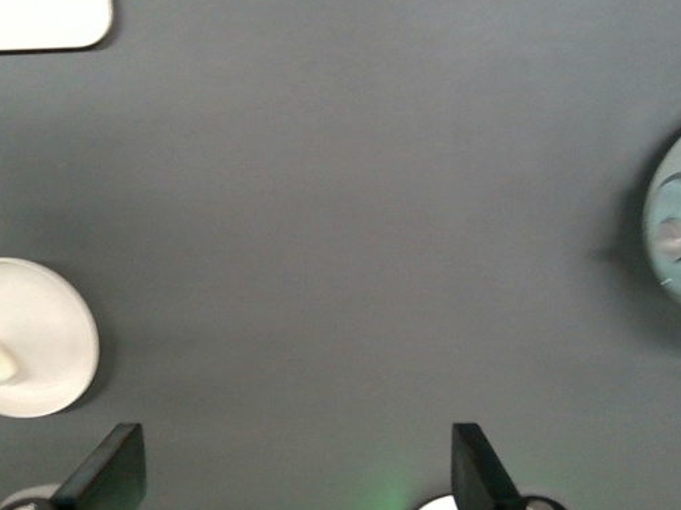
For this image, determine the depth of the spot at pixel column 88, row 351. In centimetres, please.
Roughly 60.0 centimetres from the viewpoint.
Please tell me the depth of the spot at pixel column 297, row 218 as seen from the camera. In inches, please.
Roughly 23.0 inches.
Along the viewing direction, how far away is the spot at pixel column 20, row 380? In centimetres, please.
Approximately 62.3 centimetres.
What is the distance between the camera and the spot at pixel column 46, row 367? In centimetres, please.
I'd say 62.0 centimetres.
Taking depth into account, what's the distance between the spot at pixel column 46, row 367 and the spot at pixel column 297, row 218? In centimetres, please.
Best guess: 35.7 centimetres.
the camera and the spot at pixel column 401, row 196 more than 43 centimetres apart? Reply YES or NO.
YES
